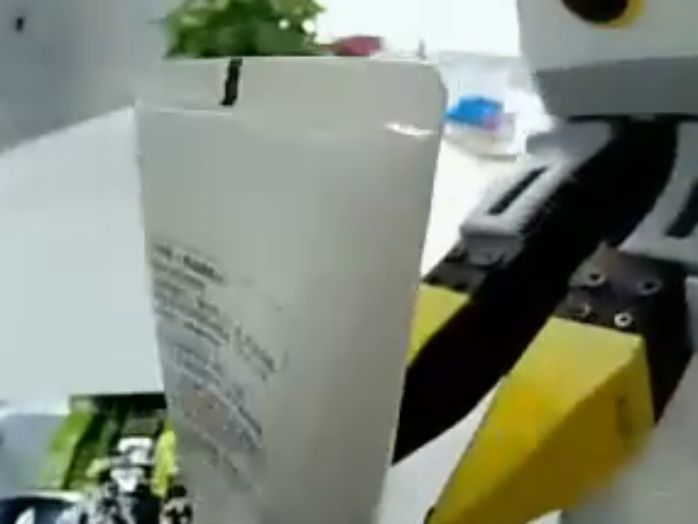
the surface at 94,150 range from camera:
89.7 cm
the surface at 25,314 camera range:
35.7 cm
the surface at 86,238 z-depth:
49.1 cm
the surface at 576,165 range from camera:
13.4 cm
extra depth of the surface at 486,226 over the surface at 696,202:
3.5 cm
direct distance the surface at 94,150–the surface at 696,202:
99.7 cm
